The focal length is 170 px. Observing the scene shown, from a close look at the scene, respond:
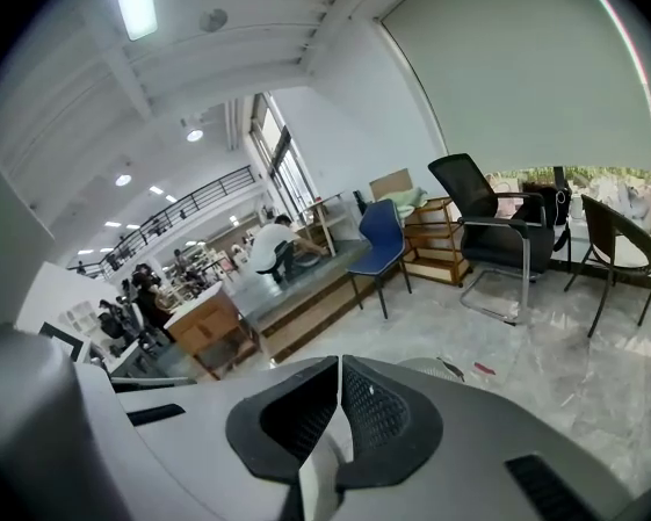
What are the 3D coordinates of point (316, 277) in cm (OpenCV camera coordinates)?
(-11.2, 20.9, 210.8)

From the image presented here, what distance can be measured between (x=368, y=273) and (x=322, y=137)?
2.250 metres

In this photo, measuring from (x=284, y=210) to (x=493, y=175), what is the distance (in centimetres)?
562.2

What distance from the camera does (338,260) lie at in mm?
2202

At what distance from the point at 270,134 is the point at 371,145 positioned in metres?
3.939

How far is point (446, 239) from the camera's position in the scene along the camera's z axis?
1.470 m

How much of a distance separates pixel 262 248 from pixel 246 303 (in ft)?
2.591

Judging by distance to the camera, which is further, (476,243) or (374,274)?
(374,274)

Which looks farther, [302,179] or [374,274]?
[302,179]

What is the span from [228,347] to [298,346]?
763 millimetres

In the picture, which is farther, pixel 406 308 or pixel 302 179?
pixel 302 179

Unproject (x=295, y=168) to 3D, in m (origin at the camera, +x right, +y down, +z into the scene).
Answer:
(-0.779, -2.308, 4.190)

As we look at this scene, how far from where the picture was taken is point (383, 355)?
974 millimetres

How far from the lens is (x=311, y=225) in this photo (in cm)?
318.5

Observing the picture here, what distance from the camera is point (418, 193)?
124.8 cm

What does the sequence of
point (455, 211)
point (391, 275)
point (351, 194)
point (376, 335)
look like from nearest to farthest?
1. point (376, 335)
2. point (455, 211)
3. point (391, 275)
4. point (351, 194)

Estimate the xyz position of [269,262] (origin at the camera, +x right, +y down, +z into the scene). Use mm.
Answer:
(-673, 24, 2090)

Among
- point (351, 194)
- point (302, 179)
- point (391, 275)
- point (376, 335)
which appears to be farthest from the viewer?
point (302, 179)

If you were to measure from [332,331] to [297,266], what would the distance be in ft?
3.959

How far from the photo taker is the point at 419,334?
3.227ft

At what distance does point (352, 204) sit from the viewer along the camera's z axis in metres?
2.562

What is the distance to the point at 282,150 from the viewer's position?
4.168 metres

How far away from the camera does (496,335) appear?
67.0 centimetres
